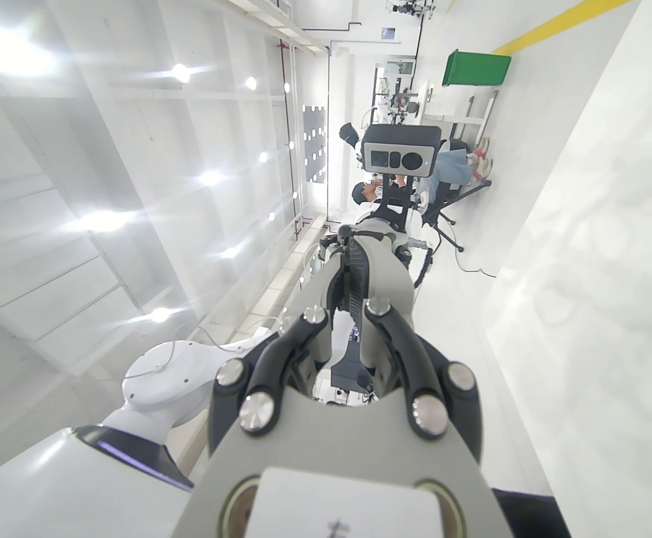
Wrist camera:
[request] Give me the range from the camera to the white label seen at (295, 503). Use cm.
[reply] 4.3 centimeters
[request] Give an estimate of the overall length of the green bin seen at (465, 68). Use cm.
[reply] 49.5 centimeters
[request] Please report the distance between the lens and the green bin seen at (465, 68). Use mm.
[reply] 1871 millimeters
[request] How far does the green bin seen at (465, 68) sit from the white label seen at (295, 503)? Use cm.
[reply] 260.3 centimeters
